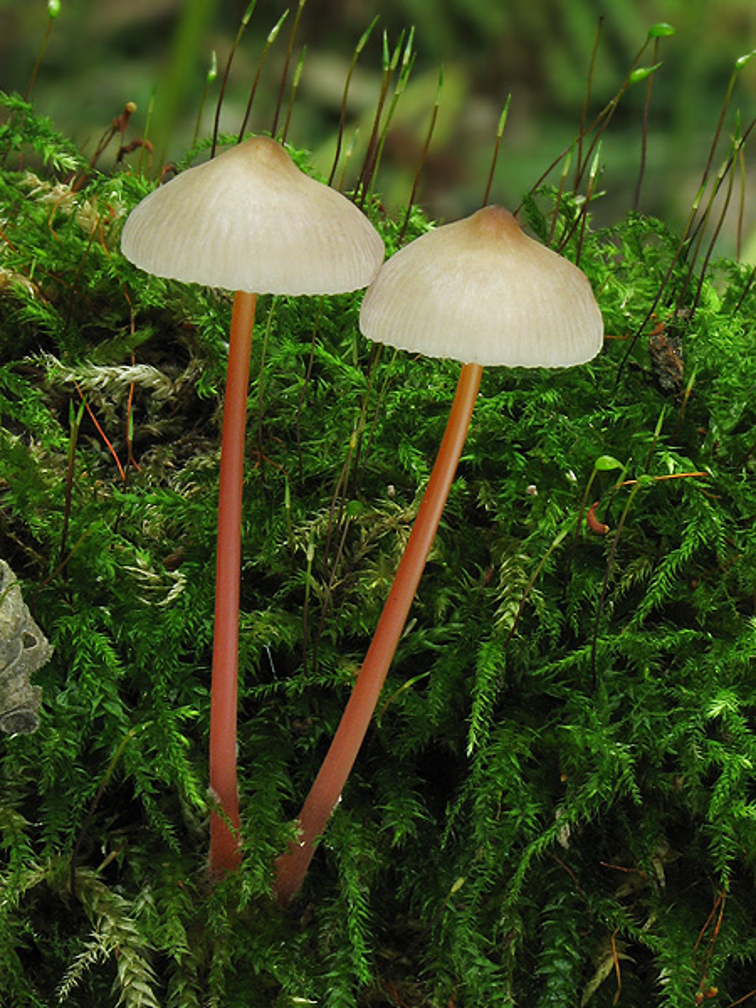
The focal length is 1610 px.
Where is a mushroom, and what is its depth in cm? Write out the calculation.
Location: (247, 257)
Opposite edges: (217, 872), (257, 136)
Span in the image = √((257 − 217)² + (872 − 136)²) = 737 px
Physical span ≈ 7.9 cm
Distance = focal length × physical span ÷ span in the image = 1610 × 7.9 ÷ 737 = 17.3 cm
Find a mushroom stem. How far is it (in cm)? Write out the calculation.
Location: (231, 598)
Opposite edges: (220, 871), (241, 291)
Span in the image = √((241 − 220)² + (871 − 291)²) = 580 px
Physical span ≈ 6.8 cm
Distance = focal length × physical span ÷ span in the image = 1610 × 6.8 ÷ 580 = 18.9 cm
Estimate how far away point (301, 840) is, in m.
0.199
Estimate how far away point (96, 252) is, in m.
0.251
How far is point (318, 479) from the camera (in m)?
0.232
